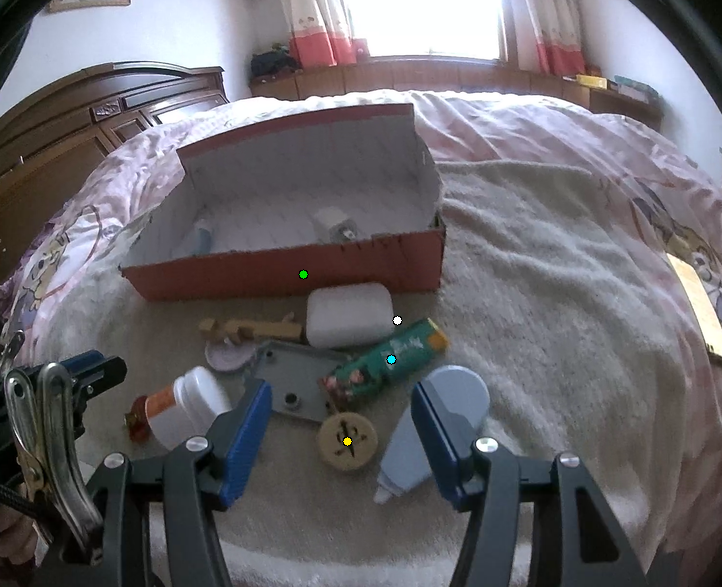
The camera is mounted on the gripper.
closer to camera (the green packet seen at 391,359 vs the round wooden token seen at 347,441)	The round wooden token.
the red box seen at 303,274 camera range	198 millimeters.
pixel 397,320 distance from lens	195 millimeters.
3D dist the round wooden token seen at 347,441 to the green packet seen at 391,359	52 millimeters.
